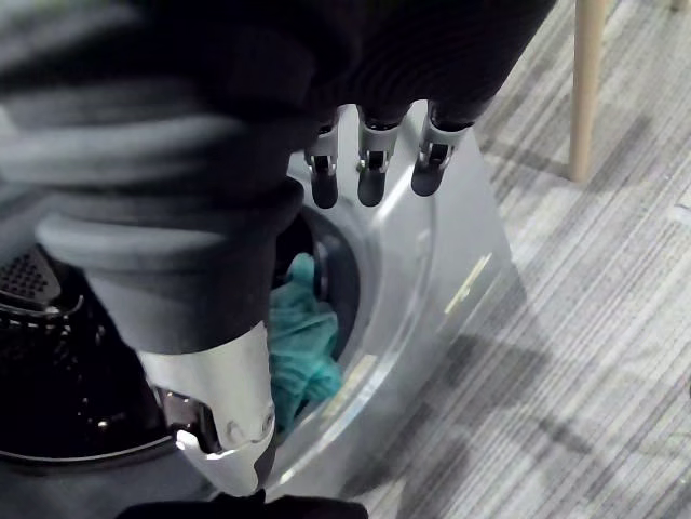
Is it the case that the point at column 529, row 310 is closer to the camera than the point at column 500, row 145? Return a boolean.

true

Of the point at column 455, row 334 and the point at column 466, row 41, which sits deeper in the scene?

The point at column 455, row 334 lies farther out.

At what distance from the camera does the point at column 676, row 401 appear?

It's 39.2 centimetres away.

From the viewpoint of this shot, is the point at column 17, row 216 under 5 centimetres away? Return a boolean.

false

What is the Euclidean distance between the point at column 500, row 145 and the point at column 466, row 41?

About 62.3 centimetres.

